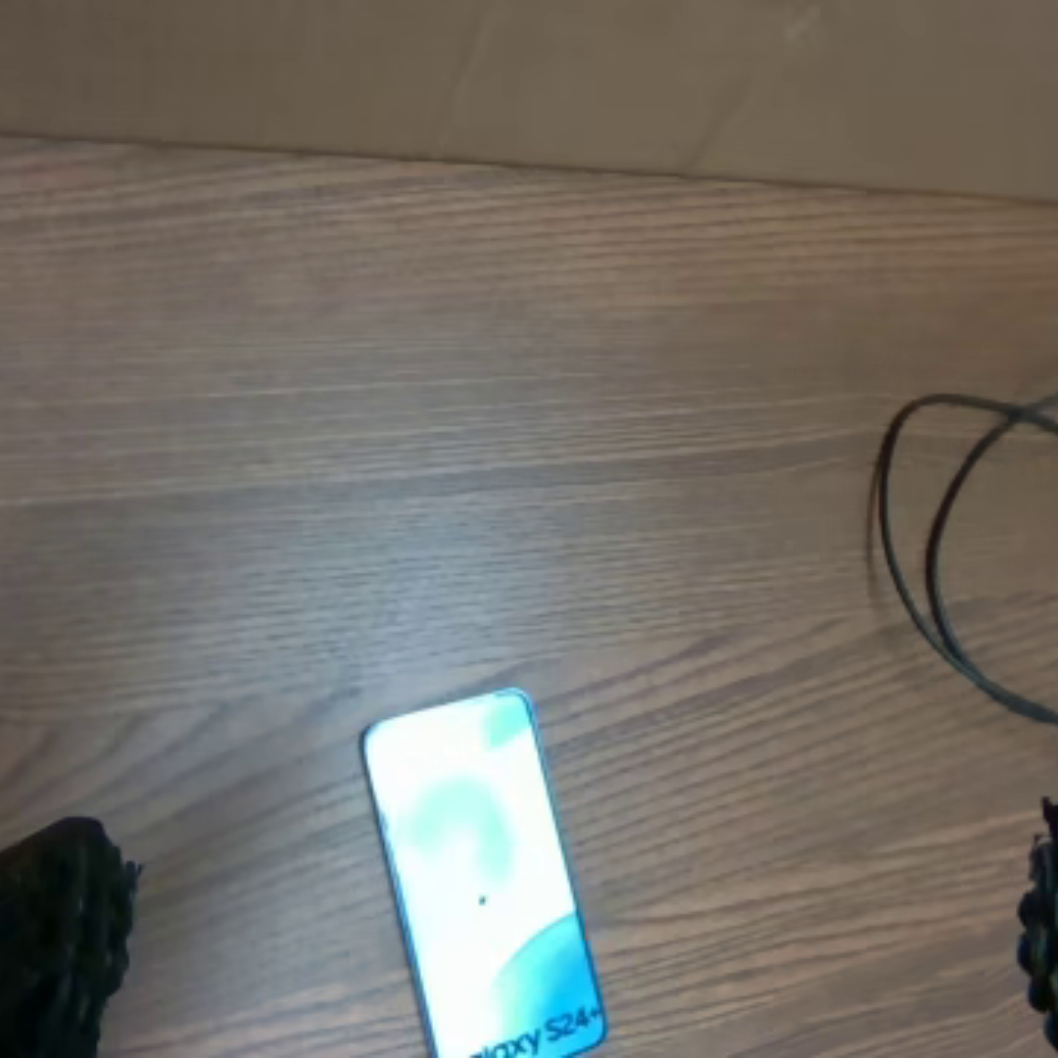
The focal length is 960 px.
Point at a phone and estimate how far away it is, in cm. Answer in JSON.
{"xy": [451, 753], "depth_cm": 41.3}
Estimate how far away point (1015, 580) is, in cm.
56.2
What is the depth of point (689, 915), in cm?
44.7
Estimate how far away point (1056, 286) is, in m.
0.630
